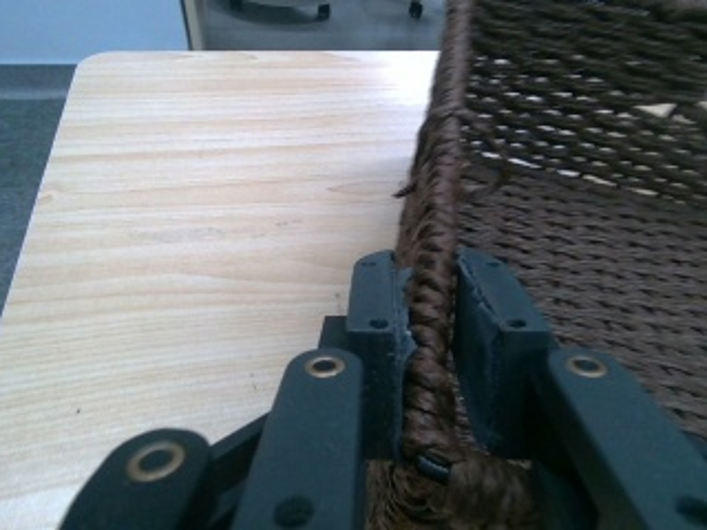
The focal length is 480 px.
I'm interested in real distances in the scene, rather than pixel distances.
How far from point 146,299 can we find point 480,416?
0.193 meters

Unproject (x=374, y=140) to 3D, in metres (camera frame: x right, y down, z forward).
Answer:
(0.015, -0.087, 0.335)

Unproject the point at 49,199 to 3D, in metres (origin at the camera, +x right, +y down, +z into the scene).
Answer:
(-0.167, -0.036, 0.272)

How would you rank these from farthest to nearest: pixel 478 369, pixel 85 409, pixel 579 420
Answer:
pixel 85 409 > pixel 478 369 > pixel 579 420

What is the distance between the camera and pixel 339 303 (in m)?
0.239

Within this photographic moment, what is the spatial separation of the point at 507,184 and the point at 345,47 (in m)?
1.599

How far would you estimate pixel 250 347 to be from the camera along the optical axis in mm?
219

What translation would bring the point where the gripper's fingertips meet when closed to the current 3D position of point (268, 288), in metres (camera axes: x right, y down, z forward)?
(-0.057, 0.004, 0.129)

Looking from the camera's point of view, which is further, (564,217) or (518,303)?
(564,217)

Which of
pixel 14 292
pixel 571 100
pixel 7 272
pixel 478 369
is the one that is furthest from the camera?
pixel 7 272

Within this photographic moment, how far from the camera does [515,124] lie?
0.898ft

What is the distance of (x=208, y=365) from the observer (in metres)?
0.212

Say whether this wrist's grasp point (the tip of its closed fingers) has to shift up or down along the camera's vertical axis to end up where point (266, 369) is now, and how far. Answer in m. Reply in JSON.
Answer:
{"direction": "down", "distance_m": 0.039}

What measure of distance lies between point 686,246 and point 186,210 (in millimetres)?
287

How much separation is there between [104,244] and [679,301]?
0.983 feet

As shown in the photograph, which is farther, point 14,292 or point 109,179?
point 109,179

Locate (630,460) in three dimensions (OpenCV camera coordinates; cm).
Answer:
(3.1, 2.2, 5.2)

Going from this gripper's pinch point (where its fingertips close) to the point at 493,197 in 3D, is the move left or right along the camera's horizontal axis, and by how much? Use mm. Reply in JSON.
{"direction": "right", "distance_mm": 64}

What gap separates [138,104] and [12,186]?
102.3cm

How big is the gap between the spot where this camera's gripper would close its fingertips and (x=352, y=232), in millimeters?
163

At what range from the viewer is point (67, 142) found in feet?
1.001

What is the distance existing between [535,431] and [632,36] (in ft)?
0.820

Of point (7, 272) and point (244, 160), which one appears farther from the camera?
point (7, 272)

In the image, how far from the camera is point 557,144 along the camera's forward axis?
0.276 m

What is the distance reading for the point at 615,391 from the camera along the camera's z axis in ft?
0.210

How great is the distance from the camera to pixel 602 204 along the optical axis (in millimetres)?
278

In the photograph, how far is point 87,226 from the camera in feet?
0.855
